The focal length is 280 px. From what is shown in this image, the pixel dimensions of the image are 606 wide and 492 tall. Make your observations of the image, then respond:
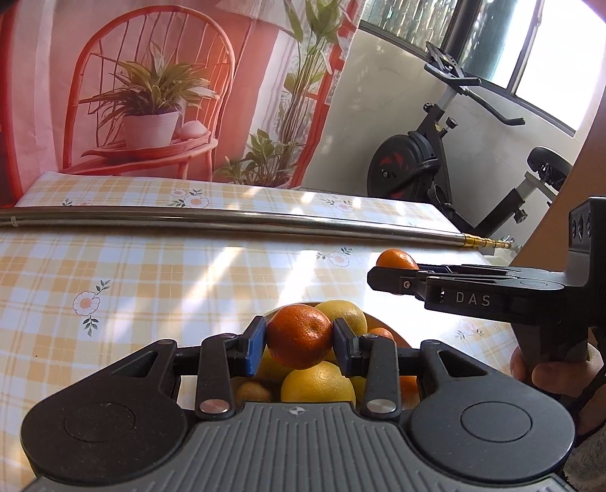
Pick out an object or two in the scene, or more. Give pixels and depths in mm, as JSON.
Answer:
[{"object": "dark orange mandarin", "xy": [299, 335], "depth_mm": 125}, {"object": "long metal rod", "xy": [235, 221], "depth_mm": 358}, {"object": "exercise bike", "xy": [436, 159], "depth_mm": 1089}]

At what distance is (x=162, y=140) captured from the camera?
563 mm

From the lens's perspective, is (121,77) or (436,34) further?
(436,34)

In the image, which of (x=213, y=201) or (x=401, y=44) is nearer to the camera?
(x=213, y=201)

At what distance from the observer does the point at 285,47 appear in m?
0.642

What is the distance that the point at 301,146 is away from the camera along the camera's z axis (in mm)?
999

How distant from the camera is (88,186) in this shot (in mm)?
359

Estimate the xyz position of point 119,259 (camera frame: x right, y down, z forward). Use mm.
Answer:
(-203, 3, 278)

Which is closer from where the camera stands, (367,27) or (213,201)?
(213,201)

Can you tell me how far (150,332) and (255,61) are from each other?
69.6 centimetres

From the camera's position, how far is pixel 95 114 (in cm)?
39.9

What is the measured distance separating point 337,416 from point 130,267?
0.293 m

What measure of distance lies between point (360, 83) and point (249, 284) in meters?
1.384

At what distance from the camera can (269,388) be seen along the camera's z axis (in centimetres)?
19.8

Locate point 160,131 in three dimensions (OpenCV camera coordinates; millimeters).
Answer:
(-312, -283, 544)

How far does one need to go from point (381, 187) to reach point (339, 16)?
2.957 ft

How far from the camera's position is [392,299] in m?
0.358

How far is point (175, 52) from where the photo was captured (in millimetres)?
440
